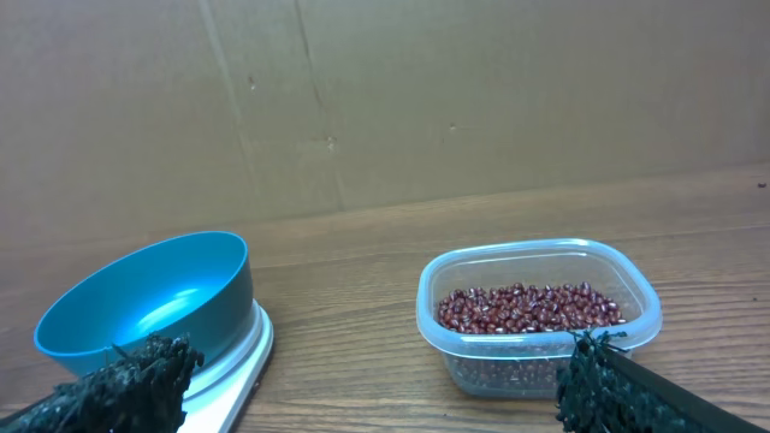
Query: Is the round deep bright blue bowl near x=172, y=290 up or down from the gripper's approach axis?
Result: down
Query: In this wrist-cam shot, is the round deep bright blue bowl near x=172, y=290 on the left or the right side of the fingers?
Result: left
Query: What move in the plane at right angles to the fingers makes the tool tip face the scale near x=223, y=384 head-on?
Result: left by 5.2 inches; down by 7.4 inches
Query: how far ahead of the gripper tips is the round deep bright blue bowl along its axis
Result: around 10.5 inches
